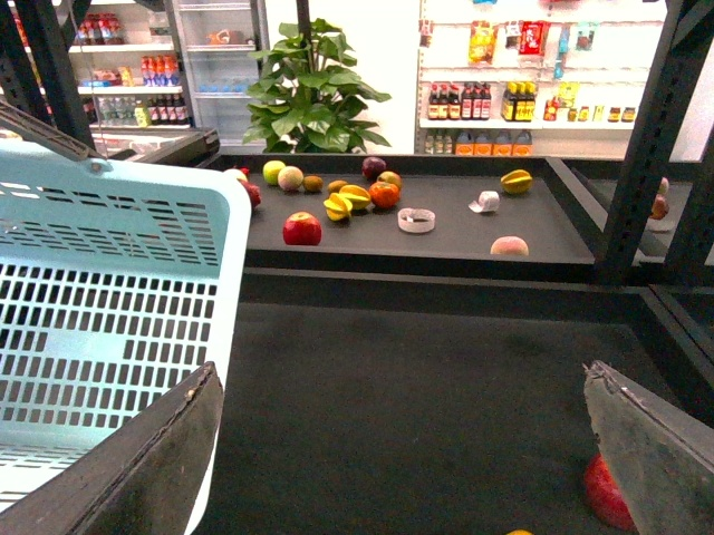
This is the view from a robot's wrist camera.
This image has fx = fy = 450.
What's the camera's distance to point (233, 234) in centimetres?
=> Close to 34.6 cm.
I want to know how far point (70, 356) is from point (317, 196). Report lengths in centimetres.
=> About 95.8 cm, straight-line.
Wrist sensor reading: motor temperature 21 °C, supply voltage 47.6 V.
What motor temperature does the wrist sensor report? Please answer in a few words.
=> 21 °C
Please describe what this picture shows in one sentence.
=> The picture shows a shop-like scene with a pale slatted basket beside dark surfaces, on which various fruits and other items are scattered, with a leafy green plant and shelves of bottles and packaged goods in the background.
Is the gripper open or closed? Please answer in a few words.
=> The gripper is open.
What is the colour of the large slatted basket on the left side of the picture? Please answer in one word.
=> White
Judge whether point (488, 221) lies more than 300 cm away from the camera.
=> Nope.
